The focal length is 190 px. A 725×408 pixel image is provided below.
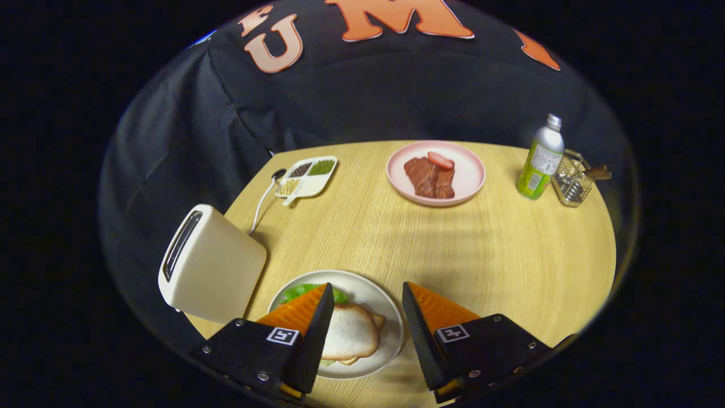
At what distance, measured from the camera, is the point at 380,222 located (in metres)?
0.328

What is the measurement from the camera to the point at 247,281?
25.5cm

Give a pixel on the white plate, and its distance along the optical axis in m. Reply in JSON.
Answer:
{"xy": [391, 317], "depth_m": 0.199}

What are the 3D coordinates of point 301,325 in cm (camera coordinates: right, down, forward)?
(-3.7, 7.3, 8.0)

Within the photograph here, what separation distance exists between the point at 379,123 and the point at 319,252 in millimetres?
503

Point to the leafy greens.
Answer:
(297, 292)

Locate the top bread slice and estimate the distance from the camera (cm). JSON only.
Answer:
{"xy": [350, 334], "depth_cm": 18.1}

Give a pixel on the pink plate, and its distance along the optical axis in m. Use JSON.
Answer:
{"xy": [470, 170], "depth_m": 0.345}

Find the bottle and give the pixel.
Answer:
(541, 158)

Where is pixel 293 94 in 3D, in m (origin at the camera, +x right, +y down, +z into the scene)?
(-0.289, -0.524, 0.543)

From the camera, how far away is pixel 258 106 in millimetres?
652

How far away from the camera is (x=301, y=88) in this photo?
50.1 centimetres

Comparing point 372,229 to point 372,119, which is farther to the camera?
point 372,119

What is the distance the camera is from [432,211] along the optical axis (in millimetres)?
314

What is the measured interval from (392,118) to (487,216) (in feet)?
1.465

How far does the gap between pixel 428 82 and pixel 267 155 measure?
0.866 meters

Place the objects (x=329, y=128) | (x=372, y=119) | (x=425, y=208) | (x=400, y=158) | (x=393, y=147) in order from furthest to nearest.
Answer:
1. (x=329, y=128)
2. (x=372, y=119)
3. (x=393, y=147)
4. (x=400, y=158)
5. (x=425, y=208)

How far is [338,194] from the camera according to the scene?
0.405 meters

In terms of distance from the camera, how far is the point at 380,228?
318mm

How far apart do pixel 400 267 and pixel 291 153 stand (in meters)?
0.630

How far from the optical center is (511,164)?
33.4cm

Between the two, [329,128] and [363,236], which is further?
[329,128]

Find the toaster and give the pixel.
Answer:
[210, 263]
